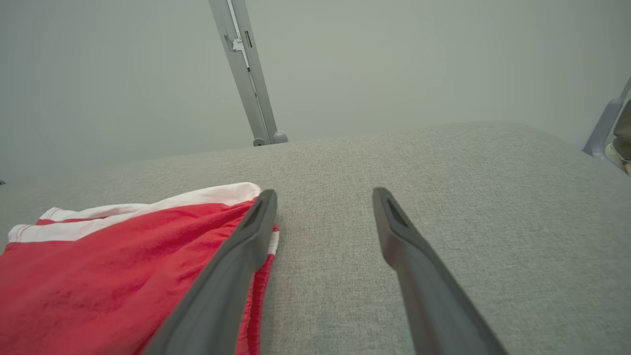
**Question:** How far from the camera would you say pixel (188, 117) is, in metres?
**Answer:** 0.666 m.

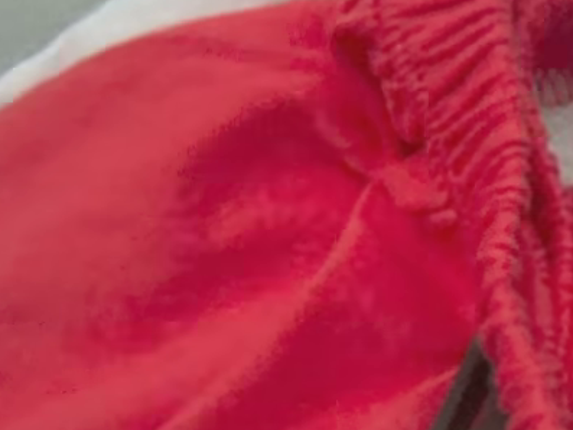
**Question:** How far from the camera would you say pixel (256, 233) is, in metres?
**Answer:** 0.125 m.

